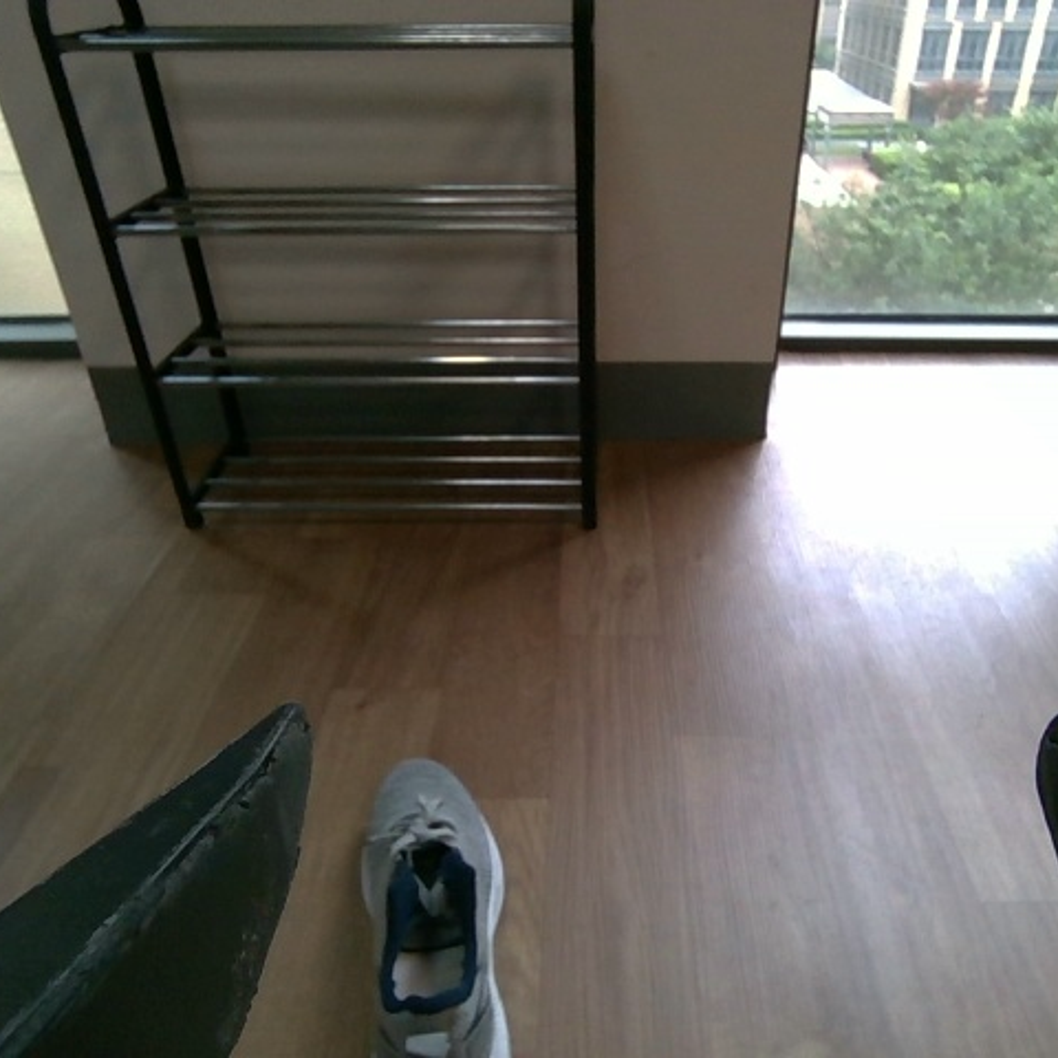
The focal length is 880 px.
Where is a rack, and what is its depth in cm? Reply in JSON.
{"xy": [523, 486], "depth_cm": 113.5}
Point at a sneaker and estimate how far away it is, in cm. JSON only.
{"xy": [430, 869], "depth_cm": 59.7}
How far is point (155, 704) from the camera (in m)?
0.801
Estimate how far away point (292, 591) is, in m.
0.944
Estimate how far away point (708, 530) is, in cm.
103.3
